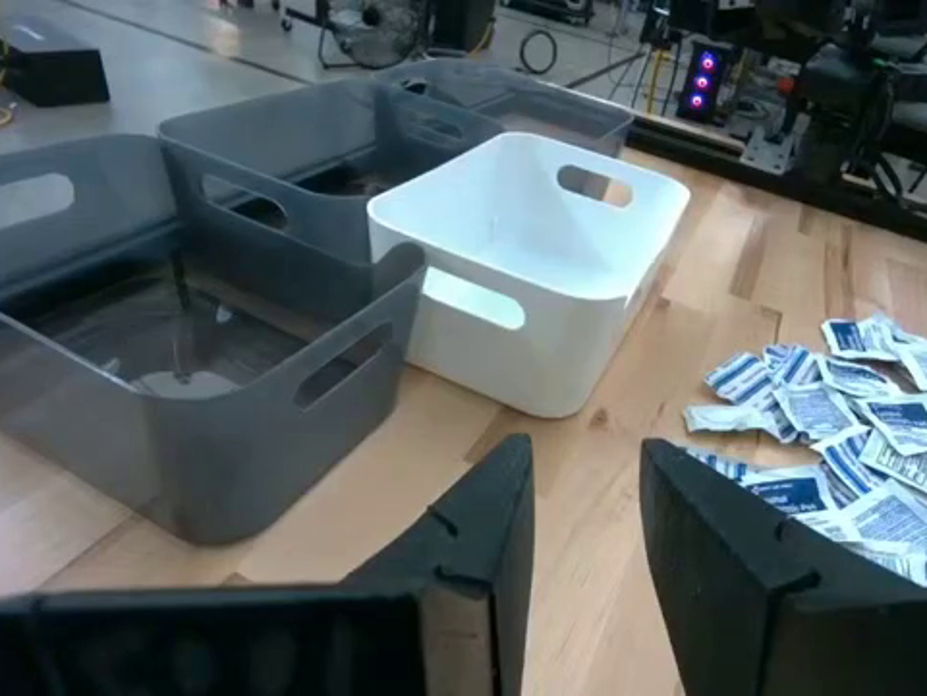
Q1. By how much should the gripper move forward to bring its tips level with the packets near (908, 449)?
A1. 0.209 metres.

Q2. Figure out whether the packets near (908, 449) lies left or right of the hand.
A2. Right.

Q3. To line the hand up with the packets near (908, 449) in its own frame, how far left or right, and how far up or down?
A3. Right: 0.196 metres and down: 0.115 metres.

